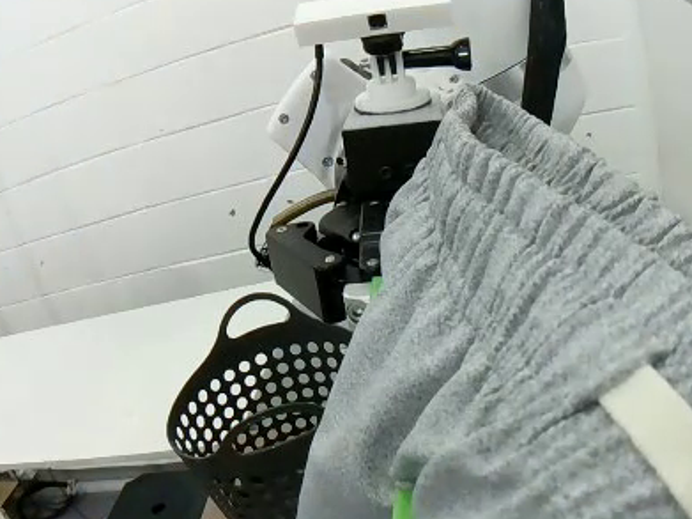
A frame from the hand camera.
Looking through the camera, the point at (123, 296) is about 185.6 centimetres away.
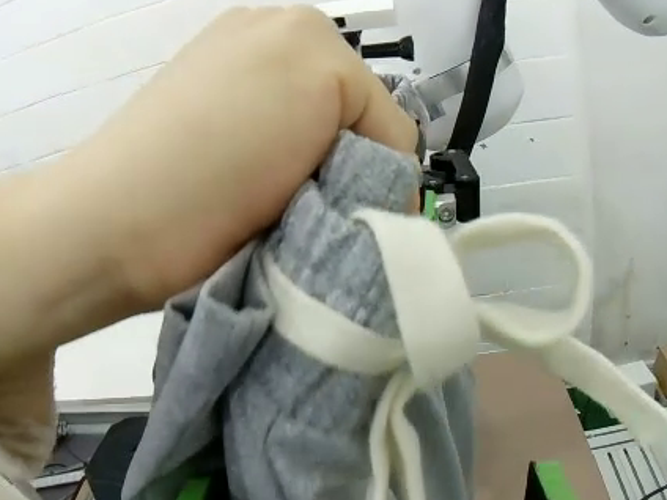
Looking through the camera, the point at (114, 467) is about 117.4 centimetres away.
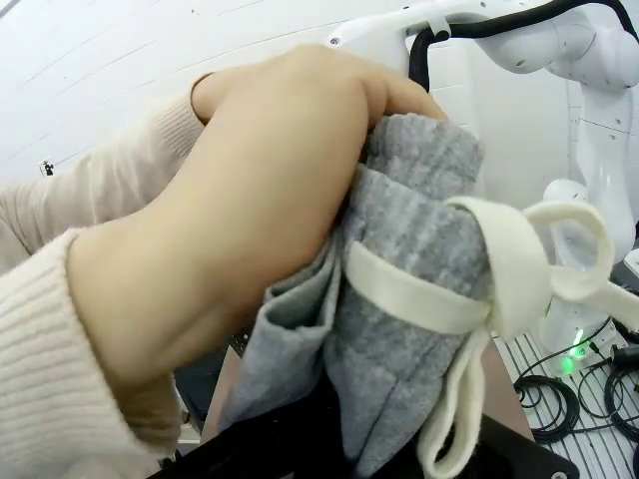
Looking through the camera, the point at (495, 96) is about 143.1 centimetres away.
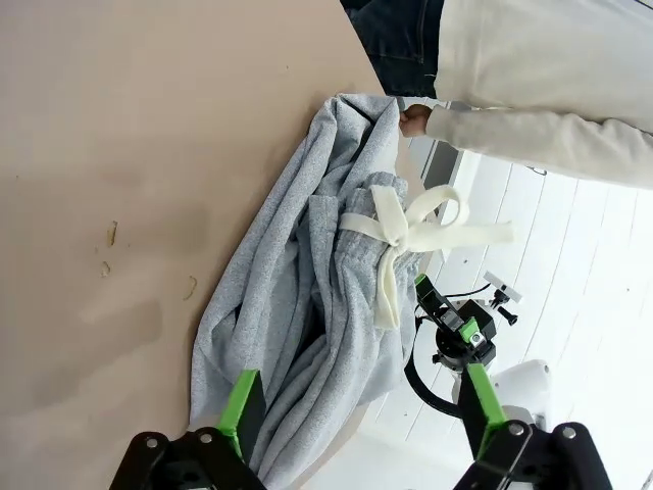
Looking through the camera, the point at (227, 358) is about 19.0 centimetres away.
